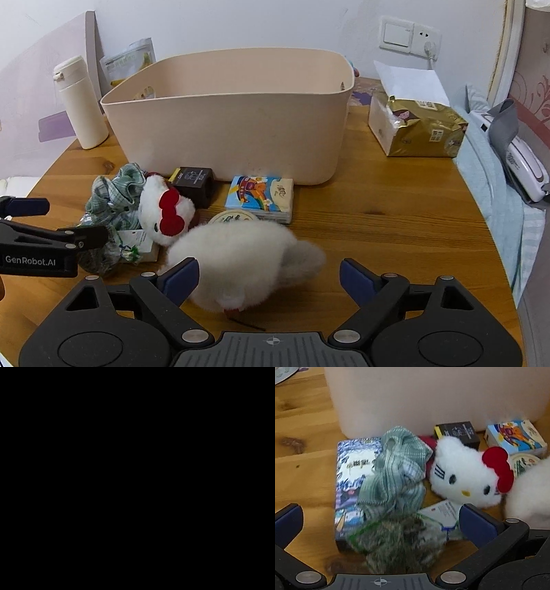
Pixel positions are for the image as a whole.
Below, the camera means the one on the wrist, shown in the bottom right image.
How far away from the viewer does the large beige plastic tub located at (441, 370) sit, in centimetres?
about 20 cm
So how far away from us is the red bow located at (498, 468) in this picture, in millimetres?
about 191 mm
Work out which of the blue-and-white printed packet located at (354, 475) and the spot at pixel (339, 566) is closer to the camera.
the spot at pixel (339, 566)
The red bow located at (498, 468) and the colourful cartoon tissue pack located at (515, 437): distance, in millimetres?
about 88 mm
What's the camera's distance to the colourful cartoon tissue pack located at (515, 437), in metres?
about 0.26 m
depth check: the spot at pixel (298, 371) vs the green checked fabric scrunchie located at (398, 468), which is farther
the spot at pixel (298, 371)
